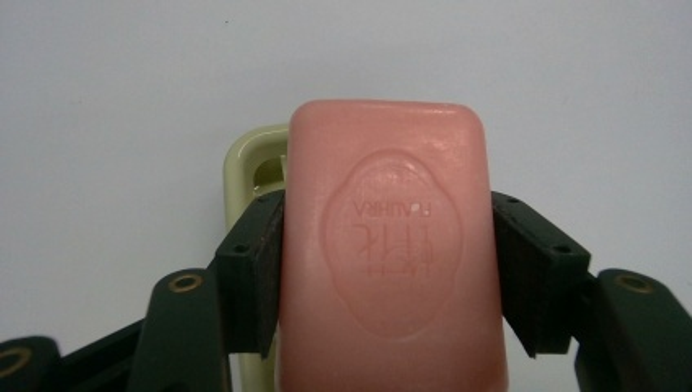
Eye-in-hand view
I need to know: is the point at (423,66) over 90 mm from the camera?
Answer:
Yes.
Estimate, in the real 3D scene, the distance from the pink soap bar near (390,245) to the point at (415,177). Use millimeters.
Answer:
17 mm.
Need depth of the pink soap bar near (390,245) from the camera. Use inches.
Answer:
3.1 in.
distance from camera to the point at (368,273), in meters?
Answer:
0.077 m.
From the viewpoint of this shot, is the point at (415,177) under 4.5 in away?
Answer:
Yes.
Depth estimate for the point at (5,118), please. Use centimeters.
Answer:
18.6 cm.
